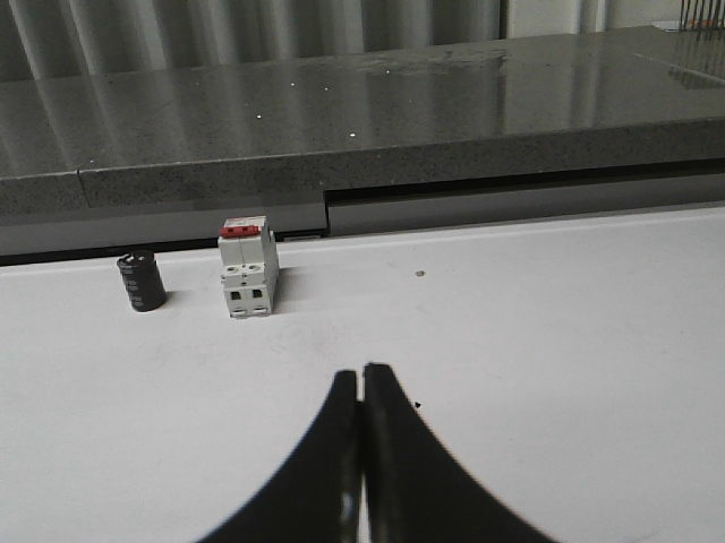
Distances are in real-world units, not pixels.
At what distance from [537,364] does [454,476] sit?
1.095 ft

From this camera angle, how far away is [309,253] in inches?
21.92

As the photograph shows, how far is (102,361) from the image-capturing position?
431 mm

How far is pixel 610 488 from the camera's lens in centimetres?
29.6

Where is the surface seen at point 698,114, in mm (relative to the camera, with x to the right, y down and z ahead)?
(323, -137, 535)

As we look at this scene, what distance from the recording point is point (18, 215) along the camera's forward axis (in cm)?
57.5

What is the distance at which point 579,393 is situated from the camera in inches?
14.13

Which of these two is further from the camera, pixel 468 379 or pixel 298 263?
pixel 298 263

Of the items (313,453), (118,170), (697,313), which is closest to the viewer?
(313,453)

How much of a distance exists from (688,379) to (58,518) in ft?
1.27

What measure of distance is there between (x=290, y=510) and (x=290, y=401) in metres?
0.32

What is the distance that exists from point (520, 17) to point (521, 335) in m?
0.79

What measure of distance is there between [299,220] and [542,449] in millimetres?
346

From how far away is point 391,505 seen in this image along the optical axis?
71mm

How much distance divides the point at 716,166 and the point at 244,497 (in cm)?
55.2

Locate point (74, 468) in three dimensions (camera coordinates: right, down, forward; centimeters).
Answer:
(-17.2, 12.7, 33.9)

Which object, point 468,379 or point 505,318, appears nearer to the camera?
point 468,379

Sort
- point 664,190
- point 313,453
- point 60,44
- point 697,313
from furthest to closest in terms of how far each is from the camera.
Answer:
1. point 60,44
2. point 664,190
3. point 697,313
4. point 313,453

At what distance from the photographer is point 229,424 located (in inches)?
14.20

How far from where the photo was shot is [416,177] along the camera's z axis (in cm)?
54.2

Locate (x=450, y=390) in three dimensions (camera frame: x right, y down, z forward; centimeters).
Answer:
(6.1, 8.8, 37.0)

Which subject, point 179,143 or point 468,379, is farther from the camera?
point 179,143

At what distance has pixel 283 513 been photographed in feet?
0.22
